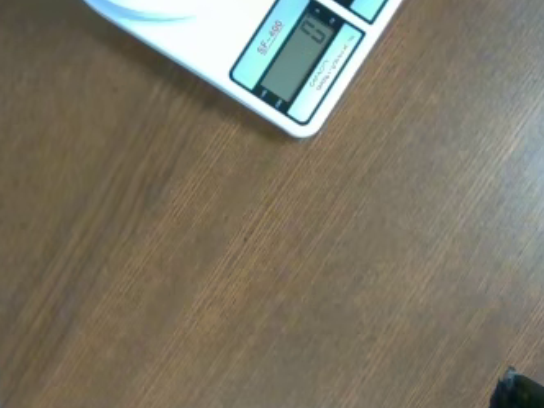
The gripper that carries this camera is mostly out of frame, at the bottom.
In the approach direction, what's the distance between the fingertips and the scale @ (269,20), in cm? Answer in JSON.

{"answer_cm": 26.1}

In the hand cam, gripper up or down to aim squarely at the scale @ (269,20)? Answer in JSON.

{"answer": "up"}

what's the side-to-side gap from the fingers to the scale @ (269,20)
Report lengths in cm. Answer in JSON. Use signs: + is left.

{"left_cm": -1.2}

